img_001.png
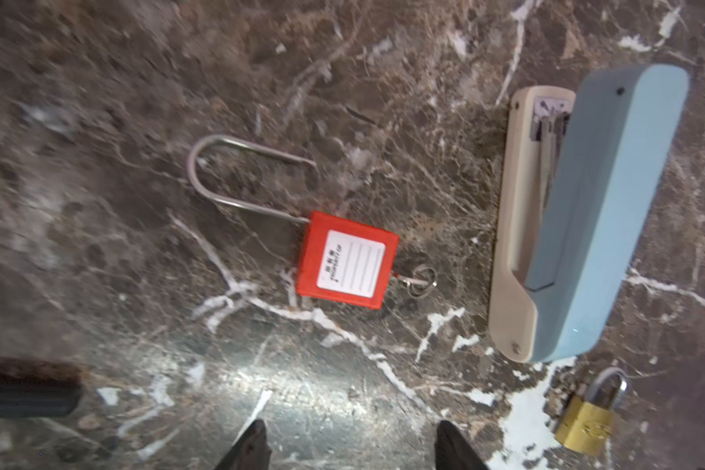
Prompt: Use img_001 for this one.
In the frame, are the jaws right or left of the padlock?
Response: left

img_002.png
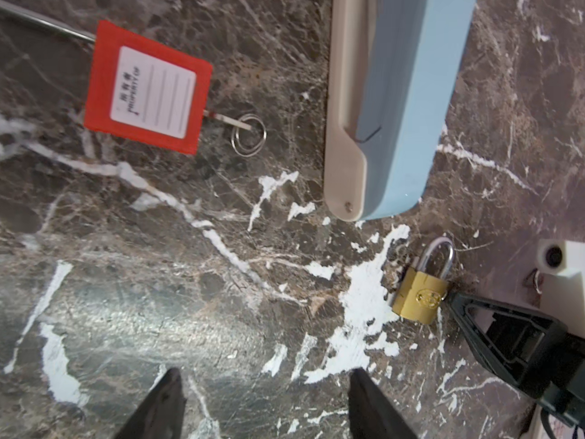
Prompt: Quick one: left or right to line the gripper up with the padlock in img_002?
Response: right

